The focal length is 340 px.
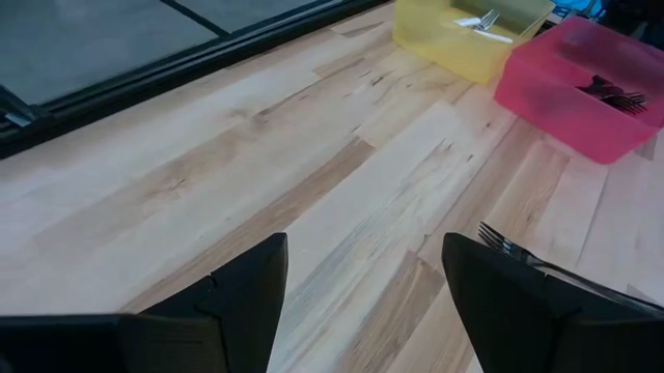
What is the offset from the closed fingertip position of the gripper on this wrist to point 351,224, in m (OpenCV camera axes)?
(0.004, 0.012, 0.195)

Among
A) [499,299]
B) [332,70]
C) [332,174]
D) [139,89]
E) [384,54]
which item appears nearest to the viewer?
[499,299]

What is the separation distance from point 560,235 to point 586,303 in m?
0.32

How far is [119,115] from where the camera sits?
1.148ft

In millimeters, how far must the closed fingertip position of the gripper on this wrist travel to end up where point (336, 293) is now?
164

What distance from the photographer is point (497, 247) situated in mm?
310

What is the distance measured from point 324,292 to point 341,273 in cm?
2.3

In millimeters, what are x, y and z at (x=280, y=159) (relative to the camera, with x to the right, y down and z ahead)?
(-56, -31, 343)

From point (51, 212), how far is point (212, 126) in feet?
0.52

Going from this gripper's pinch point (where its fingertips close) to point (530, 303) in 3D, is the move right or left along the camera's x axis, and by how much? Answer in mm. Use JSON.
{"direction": "right", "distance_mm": 28}

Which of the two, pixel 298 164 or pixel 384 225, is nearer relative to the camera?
pixel 384 225

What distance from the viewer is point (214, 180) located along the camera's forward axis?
12.37 inches

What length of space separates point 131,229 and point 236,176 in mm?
98

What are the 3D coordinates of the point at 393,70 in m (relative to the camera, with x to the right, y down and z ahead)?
(0.084, -0.171, 0.481)

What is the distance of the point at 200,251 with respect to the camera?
0.879 feet

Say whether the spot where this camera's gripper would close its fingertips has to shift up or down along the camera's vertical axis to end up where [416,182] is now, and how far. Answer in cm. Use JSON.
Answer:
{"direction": "up", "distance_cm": 2.6}

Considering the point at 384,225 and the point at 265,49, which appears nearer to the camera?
the point at 384,225

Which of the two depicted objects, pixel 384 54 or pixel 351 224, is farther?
pixel 384 54

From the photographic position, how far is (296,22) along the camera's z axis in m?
0.50

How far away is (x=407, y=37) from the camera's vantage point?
0.52 m

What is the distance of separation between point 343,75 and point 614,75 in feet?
1.53

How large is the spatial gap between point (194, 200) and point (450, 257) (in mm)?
254

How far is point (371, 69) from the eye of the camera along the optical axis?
1.558ft

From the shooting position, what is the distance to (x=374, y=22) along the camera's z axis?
1.875 feet

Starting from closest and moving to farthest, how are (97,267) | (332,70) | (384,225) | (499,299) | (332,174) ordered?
(499,299) → (97,267) → (384,225) → (332,174) → (332,70)

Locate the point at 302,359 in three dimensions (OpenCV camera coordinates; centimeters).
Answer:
(-2.3, 11.6, 22.9)

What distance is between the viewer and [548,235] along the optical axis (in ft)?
1.07
